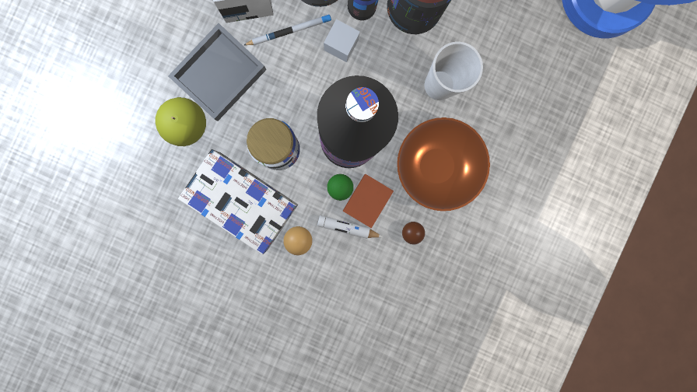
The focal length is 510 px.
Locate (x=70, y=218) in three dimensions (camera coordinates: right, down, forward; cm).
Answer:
(-41.6, 3.4, 76.9)

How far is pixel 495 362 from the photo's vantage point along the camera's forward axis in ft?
2.608

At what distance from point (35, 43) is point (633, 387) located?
1642 millimetres

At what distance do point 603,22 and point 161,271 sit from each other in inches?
29.87

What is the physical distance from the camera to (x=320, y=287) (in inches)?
30.87

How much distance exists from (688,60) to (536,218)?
34.7cm

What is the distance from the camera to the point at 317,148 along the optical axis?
783 millimetres

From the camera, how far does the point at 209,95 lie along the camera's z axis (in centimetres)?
77.4

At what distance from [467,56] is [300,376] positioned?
20.78 inches

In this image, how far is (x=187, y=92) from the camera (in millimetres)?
751

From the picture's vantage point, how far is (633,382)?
145.7 cm

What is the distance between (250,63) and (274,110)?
80 mm

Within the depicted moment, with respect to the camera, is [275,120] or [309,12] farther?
[309,12]

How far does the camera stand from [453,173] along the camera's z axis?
0.787 m

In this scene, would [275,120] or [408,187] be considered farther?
[408,187]

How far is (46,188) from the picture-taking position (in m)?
0.768

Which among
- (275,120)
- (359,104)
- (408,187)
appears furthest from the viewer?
(408,187)

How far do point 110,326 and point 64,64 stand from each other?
1.308 ft

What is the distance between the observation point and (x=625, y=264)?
1.455m

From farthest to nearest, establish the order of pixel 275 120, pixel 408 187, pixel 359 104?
1. pixel 408 187
2. pixel 275 120
3. pixel 359 104

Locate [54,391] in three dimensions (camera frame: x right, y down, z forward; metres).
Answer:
(-0.441, 0.293, 0.769)

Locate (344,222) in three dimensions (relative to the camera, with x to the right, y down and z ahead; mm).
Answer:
(-6, 40, 771)
